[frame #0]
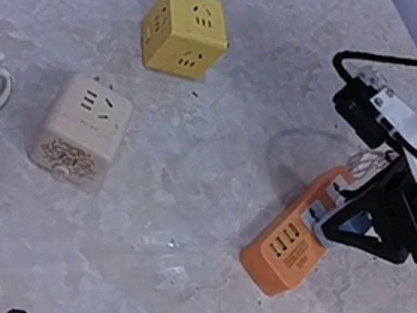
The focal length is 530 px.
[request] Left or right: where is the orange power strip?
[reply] Right.
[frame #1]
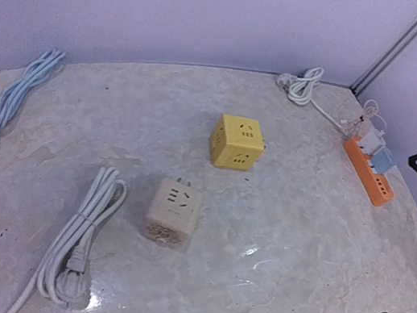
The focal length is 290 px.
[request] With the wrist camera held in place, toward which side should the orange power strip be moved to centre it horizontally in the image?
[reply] Left.
